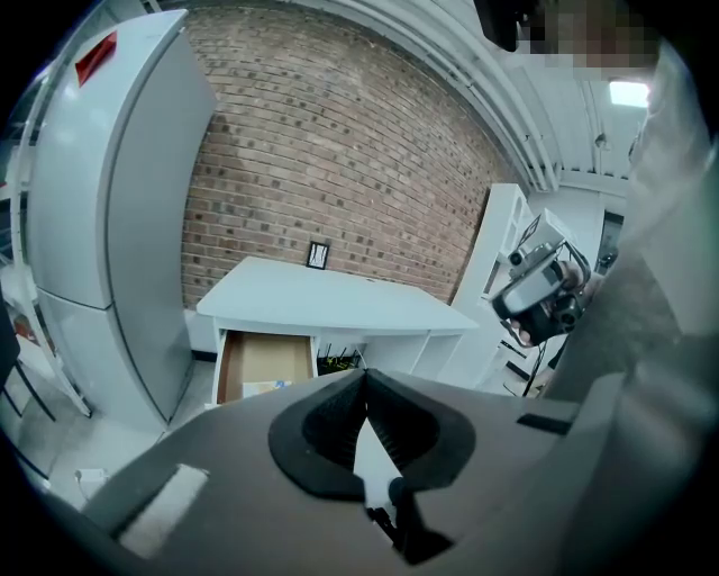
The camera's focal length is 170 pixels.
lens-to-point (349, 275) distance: 1.093 meters
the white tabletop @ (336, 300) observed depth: 0.637 meters
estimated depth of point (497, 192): 1.247 meters
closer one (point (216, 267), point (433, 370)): Point (216, 267)
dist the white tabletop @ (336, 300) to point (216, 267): 0.747 meters
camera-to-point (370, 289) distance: 0.916 meters
